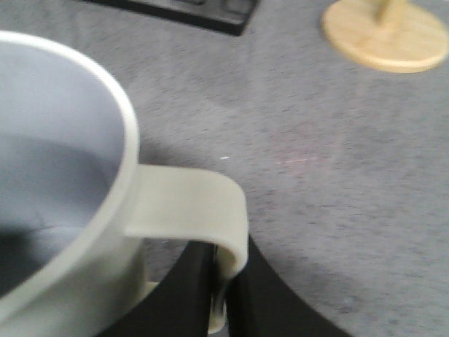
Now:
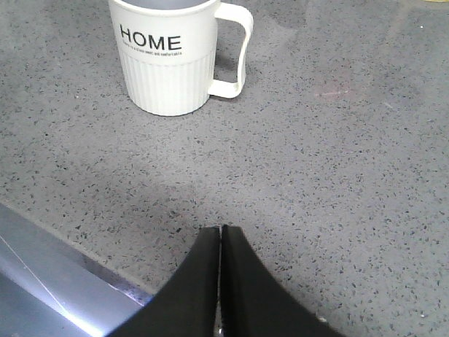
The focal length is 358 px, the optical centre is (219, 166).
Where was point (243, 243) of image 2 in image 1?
on the gripper
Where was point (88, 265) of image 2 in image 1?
out of view
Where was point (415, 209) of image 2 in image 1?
out of view
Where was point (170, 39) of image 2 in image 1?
out of view
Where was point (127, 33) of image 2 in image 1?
out of view
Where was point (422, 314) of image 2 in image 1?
out of view
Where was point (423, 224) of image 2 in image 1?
out of view
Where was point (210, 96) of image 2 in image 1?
hidden
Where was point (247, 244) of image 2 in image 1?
on the gripper
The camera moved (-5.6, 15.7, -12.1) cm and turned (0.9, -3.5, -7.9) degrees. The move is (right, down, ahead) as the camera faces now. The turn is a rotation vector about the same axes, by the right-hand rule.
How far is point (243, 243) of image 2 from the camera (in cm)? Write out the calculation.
Match in image 1: it moves with the camera, so can't triangulate
Depth ≈ 9.9 cm
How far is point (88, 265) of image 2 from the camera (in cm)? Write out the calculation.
Match in image 1: out of view, so can't triangulate
Depth ≈ 23.4 cm
